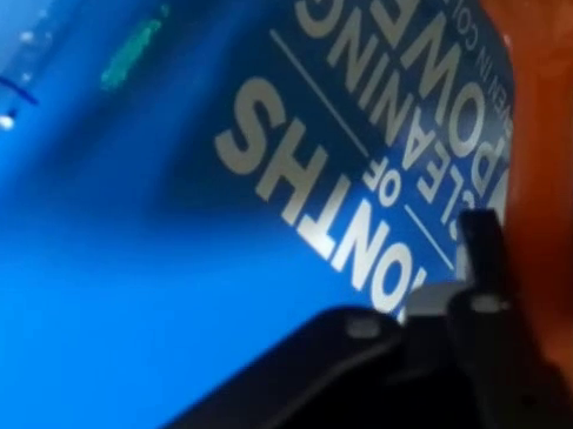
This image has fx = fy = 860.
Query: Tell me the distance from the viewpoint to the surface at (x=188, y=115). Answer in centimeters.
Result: 16.5 cm
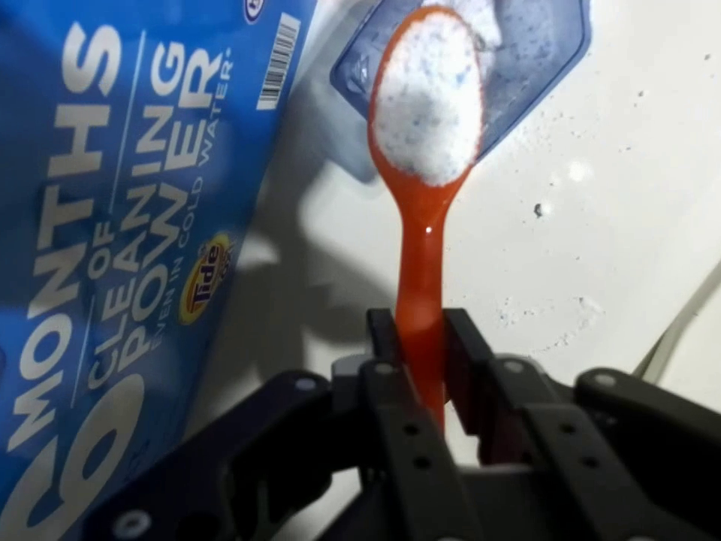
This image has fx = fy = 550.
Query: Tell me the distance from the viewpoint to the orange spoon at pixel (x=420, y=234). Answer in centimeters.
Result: 16.5 cm
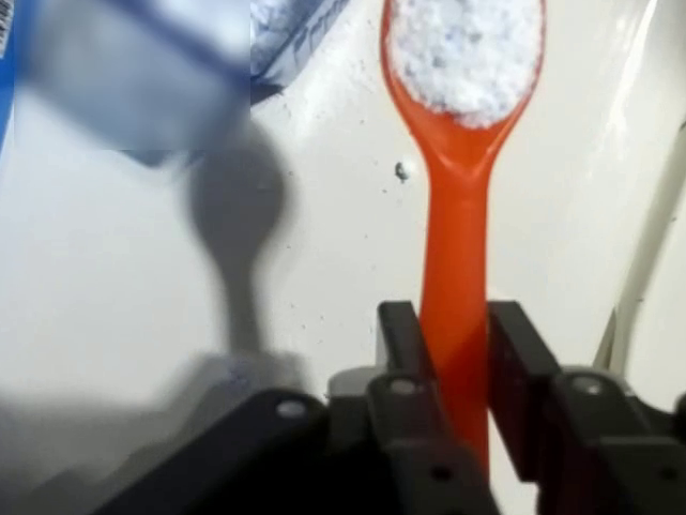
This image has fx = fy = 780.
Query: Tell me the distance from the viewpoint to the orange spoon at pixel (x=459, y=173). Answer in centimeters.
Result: 15.8 cm
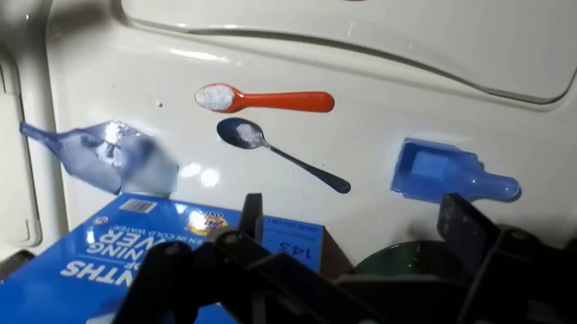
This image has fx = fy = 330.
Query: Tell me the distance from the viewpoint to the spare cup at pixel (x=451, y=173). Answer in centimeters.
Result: 36.8 cm
